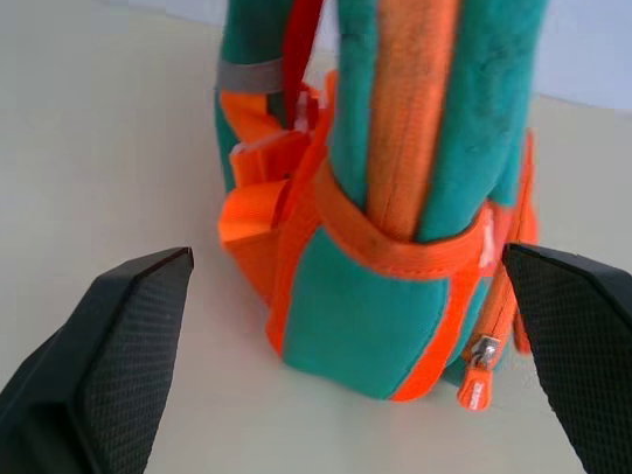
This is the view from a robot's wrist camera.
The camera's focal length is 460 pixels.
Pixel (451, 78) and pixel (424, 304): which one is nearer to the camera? Going with pixel (451, 78).
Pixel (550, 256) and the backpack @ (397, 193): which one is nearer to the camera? Going with pixel (550, 256).
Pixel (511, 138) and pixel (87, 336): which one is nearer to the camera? Going with pixel (87, 336).
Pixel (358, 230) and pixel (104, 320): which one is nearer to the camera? Going with pixel (104, 320).
